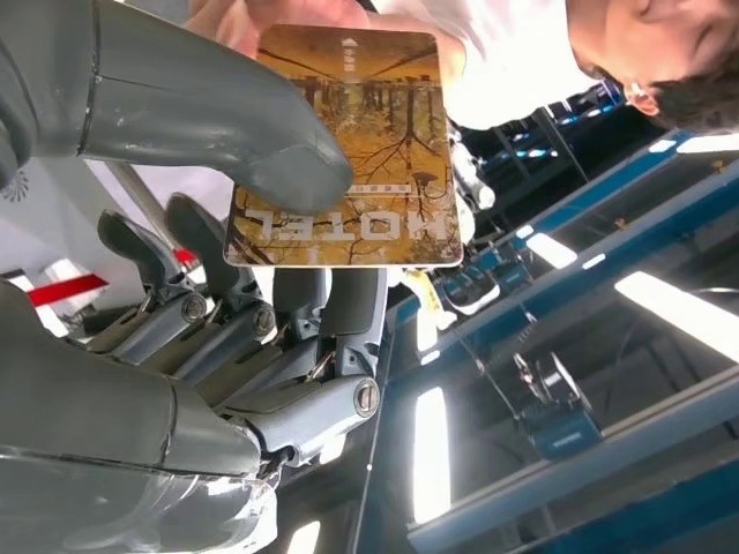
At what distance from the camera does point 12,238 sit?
1203 mm

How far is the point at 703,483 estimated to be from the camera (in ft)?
5.788

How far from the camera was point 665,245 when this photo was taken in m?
3.918

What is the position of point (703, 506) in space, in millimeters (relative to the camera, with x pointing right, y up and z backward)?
(1151, -793, -1777)

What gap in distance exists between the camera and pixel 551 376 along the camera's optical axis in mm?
2075

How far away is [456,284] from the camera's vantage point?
2.109 m

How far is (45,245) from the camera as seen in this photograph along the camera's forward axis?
3.998 ft

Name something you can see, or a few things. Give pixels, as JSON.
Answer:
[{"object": "card", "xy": [346, 150]}]

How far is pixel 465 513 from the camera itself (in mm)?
2193

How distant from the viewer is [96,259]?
1.236 m
